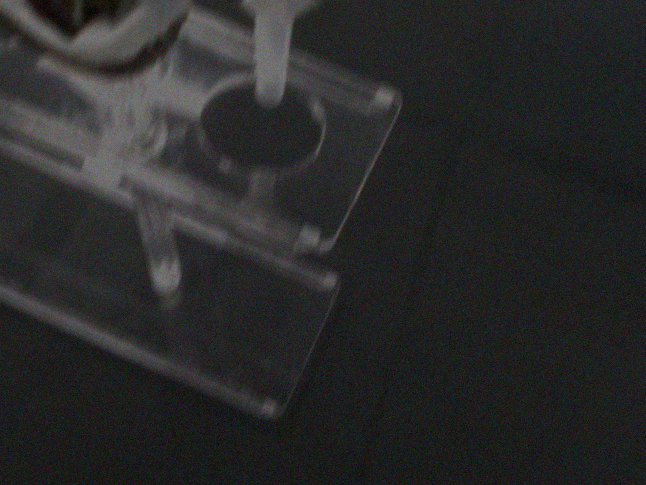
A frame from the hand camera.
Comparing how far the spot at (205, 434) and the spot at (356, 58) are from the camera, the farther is the spot at (356, 58).
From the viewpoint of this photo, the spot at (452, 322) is 406 mm away.
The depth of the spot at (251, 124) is 226 mm.
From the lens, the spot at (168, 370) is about 365 mm away.
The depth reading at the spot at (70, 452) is 336 mm.
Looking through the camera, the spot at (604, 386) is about 399 mm away.
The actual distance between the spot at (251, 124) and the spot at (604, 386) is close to 300 mm.
